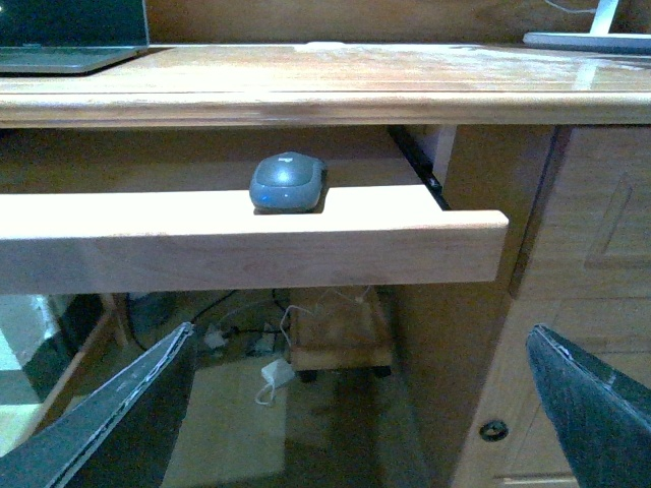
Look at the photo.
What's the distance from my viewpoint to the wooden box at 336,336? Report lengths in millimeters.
Looks like 969 mm.
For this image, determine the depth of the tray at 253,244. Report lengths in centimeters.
Roughly 24.8 cm from the viewpoint.
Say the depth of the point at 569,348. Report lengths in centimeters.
It's roughly 8.8 cm from the lens.
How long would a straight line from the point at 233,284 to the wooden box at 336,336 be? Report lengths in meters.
Looks like 0.737 m.
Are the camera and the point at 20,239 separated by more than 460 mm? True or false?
False.
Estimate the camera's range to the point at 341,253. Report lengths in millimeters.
About 256 mm from the camera.
